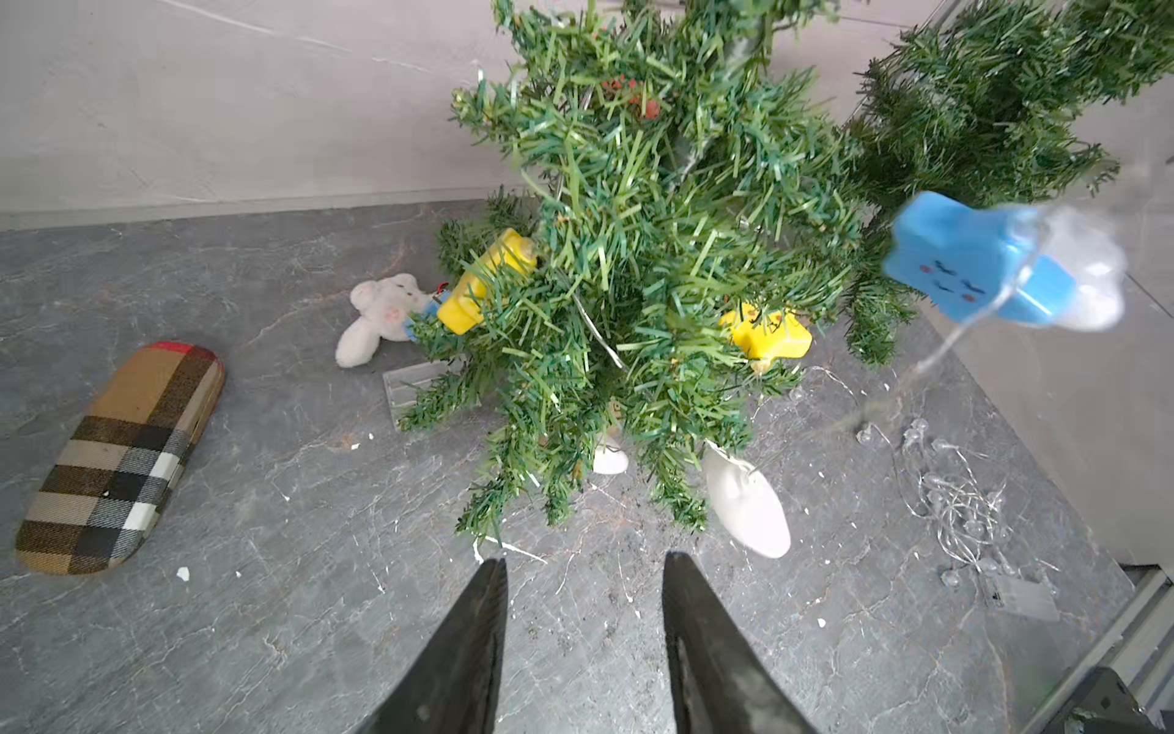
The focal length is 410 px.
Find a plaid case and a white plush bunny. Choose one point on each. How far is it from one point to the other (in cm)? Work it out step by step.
Plaid case: at (120, 457), depth ≈ 28.8 cm
White plush bunny: at (382, 312), depth ≈ 38.6 cm
Offset across the image ≈ 17.2 cm
Depth offset = 38.6 - 28.8 = 9.8 cm
Total distance = sqrt(offset across the image^2 + depth offset^2) = sqrt(17.2^2 + 9.8^2) = 19.8 cm
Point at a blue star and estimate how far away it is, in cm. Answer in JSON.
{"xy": [973, 268], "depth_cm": 14.9}
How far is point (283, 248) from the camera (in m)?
0.433
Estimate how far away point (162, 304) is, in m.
0.378
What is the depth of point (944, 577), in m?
0.454
